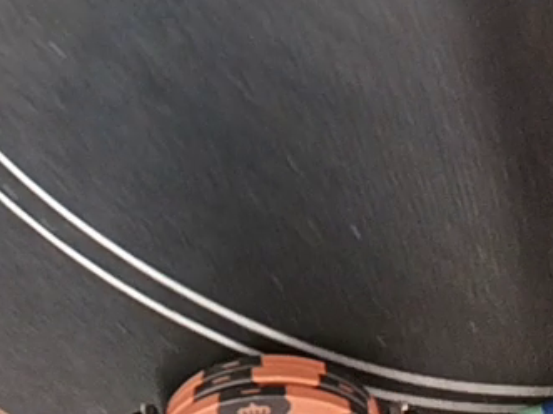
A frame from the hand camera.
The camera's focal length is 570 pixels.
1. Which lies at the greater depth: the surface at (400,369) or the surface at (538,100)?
The surface at (400,369).
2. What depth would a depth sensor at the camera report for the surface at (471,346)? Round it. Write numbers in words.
Ten centimetres.
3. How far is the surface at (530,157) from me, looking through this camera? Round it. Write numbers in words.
Nine centimetres.
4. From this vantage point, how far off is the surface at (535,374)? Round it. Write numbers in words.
Eleven centimetres.
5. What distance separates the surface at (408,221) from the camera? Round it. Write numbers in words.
Nine centimetres.
